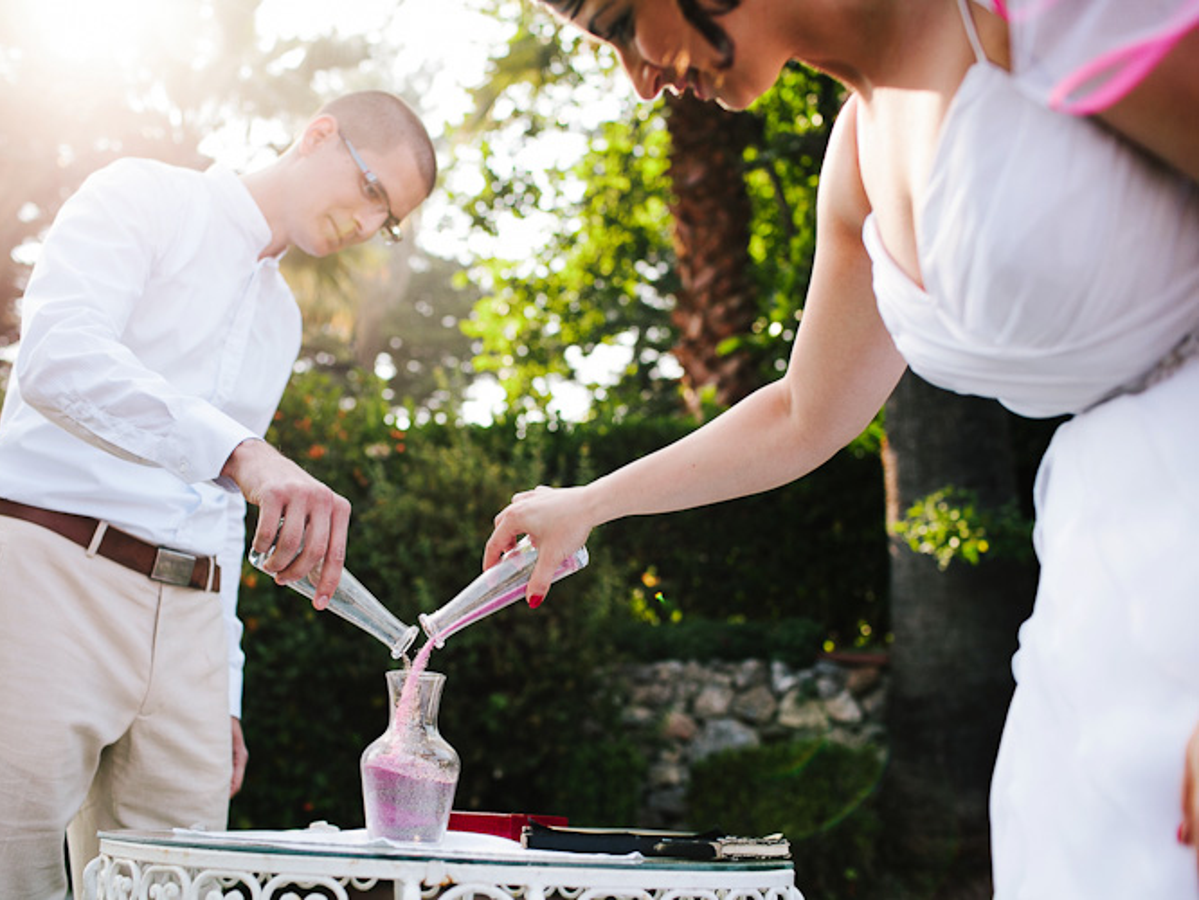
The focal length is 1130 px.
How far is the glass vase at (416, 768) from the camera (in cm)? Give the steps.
Opposite edges: (407, 670), (407, 842)
Real size ~ 31.4 cm
Size in the image = 842 - 670 = 172 px
Distance from the camera = focal length * real size / size in the image = 1130 * 31.4 / 172 = 206.3 cm
